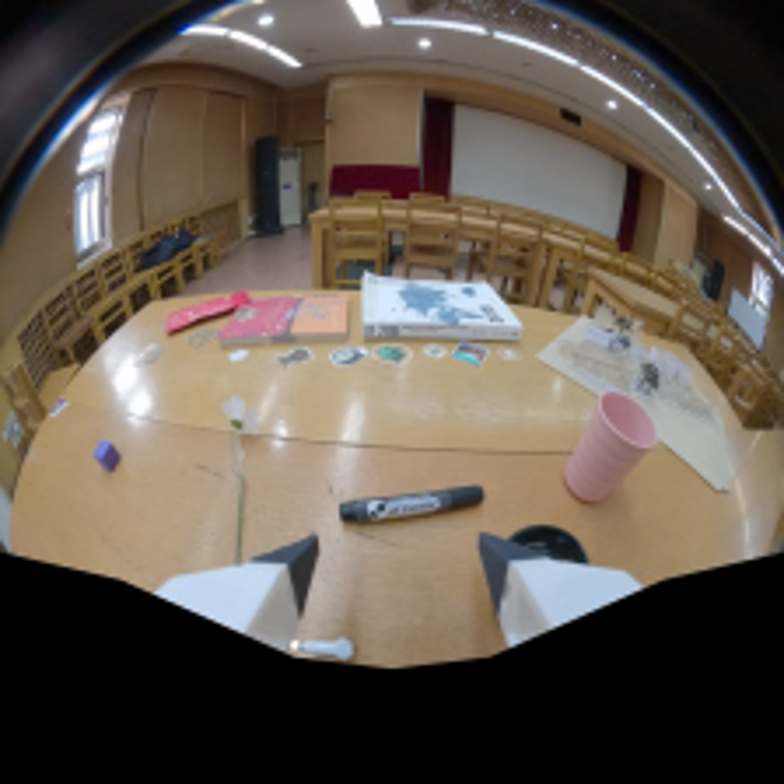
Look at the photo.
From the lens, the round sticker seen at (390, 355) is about 470 millimeters away.
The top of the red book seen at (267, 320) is 20 millimeters above the tabletop.
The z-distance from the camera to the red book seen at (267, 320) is 512 millimeters.
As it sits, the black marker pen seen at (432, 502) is 22 millimeters tall.
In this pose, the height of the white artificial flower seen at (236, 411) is 47 millimeters.
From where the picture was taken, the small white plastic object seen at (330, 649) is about 160 millimeters away.
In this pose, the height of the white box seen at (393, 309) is 35 millimeters.
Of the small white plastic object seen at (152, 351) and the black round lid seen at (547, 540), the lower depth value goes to the black round lid.
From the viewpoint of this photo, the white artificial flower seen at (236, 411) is 300 millimeters away.
